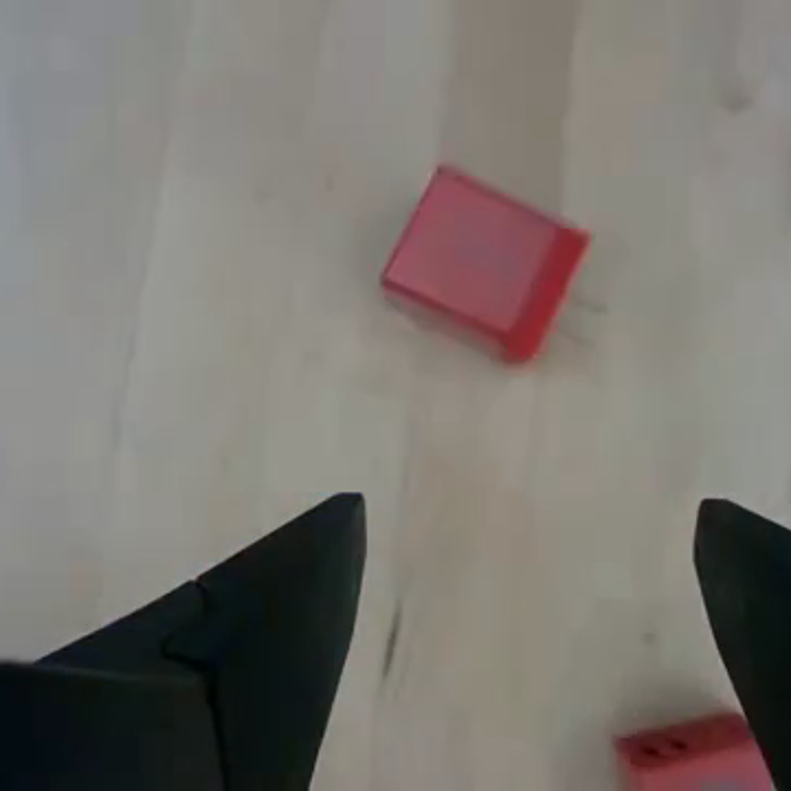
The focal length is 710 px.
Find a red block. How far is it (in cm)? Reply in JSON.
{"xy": [486, 255], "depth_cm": 22.9}
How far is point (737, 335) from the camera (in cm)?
26.2
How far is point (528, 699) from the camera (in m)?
0.240
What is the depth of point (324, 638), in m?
0.086
